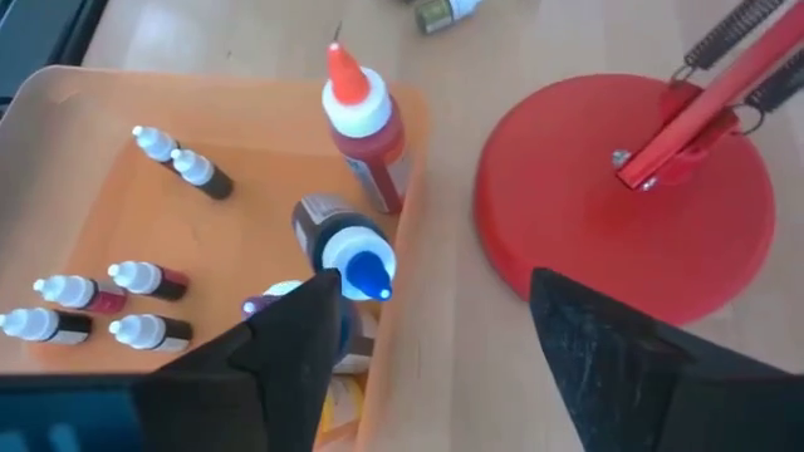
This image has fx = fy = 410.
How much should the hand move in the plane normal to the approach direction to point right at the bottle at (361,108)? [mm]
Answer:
27 mm left / 42 mm up
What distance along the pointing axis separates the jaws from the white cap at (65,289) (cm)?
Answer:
10.0 cm
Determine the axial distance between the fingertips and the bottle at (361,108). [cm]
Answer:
7.8 cm
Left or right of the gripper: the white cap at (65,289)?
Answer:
Left
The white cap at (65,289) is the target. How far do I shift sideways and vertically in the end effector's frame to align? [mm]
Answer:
196 mm left / 56 mm down
